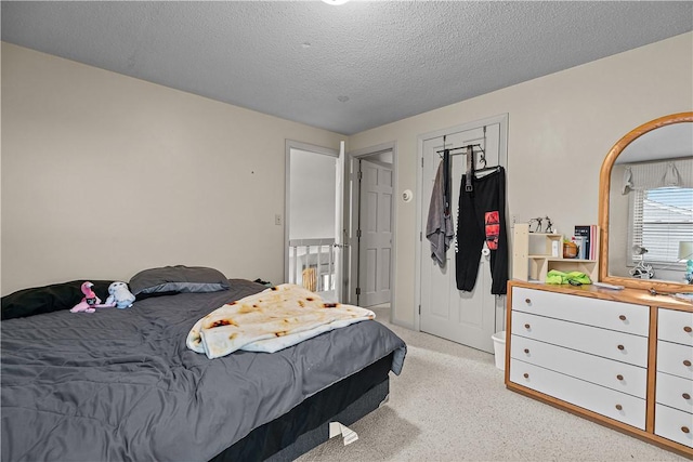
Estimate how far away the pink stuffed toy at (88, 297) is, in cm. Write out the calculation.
Edge pixels: (86, 281), (86, 312)
Real size ≈ 21.8 cm
Apparent size = 312 - 281 = 31 px
Focal length ≈ 330 px
Depth = focal length · real size / apparent size = 330 · 21.8 / 31 = 232.1 cm
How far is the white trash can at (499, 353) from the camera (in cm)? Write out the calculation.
Edge pixels: (499, 331), (499, 369)
Real size ≈ 32.5 cm
Apparent size = 369 - 331 = 38 px
Depth = focal length · real size / apparent size = 330 · 32.5 / 38 = 282.2 cm
